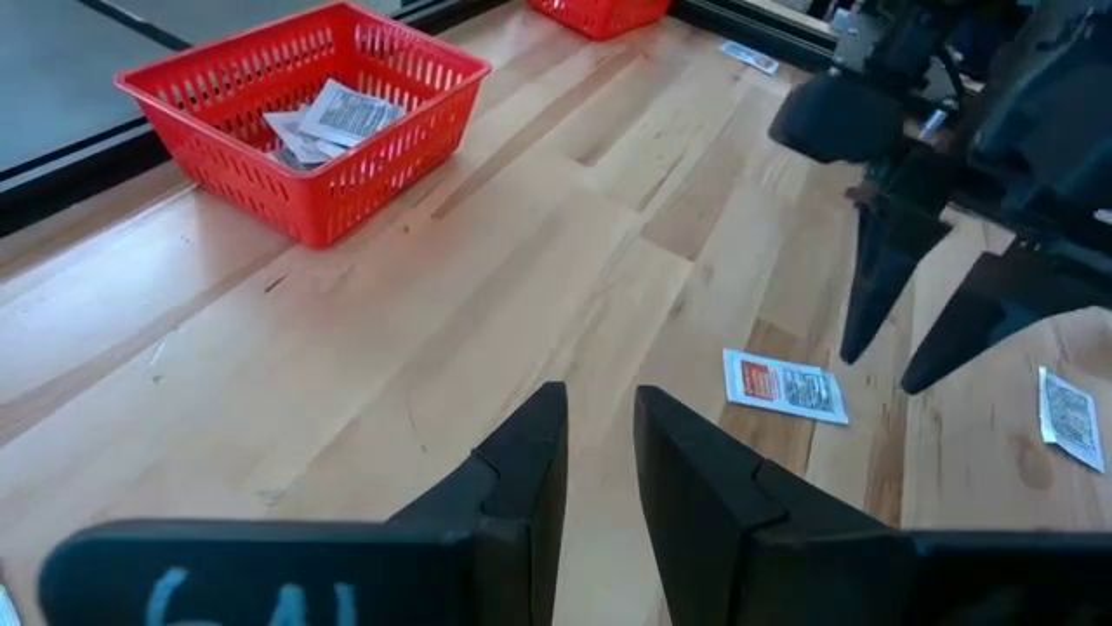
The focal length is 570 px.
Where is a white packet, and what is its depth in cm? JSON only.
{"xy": [777, 385], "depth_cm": 28.4}
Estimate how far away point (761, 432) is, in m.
0.264
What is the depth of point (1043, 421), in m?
0.304
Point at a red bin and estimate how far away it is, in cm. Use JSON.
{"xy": [205, 93], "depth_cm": 29.1}
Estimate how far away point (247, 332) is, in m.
0.245
